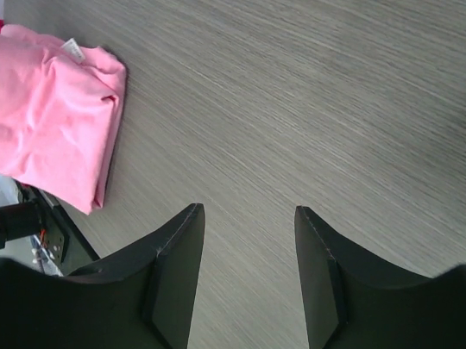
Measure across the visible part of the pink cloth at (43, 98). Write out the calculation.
Physical span ≈ 20.4 cm
Opposite edges: (26, 182), (56, 38)
Span in pixels = √((56 - 26)² + (182 - 38)²) = 147 px
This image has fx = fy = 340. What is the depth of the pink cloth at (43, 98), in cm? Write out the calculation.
Distance from the camera = focal length × physical span / span in pixels = 340 × 20.4 / 147 = 47.2 cm
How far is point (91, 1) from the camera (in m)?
0.43
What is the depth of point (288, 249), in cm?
28.9
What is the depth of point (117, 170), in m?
0.44
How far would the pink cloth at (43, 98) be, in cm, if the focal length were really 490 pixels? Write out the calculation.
Distance from the camera = focal length × physical span / span in pixels = 490 × 20.4 / 147 = 68.0 cm
